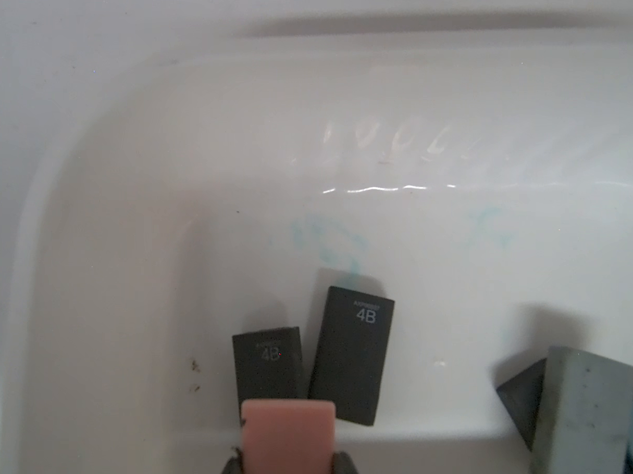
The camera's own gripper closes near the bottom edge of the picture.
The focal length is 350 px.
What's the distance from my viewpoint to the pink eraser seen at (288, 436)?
0.087 m
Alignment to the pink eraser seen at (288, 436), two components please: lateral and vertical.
0.001 m to the right / 0.014 m up
